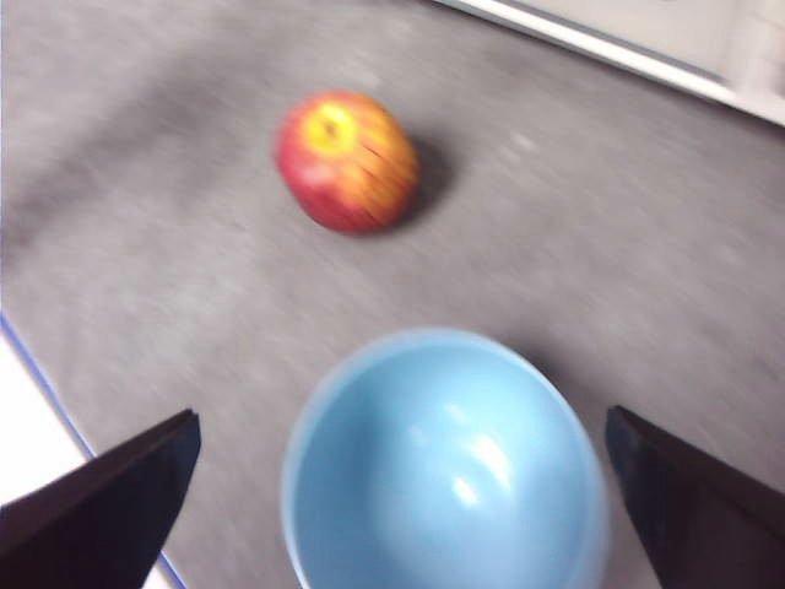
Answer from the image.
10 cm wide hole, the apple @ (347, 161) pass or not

Yes

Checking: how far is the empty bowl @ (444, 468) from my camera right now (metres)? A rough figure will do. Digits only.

0.26

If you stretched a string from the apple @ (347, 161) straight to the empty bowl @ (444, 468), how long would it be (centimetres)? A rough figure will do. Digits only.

16

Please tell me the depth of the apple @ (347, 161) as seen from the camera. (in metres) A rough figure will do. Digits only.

0.29

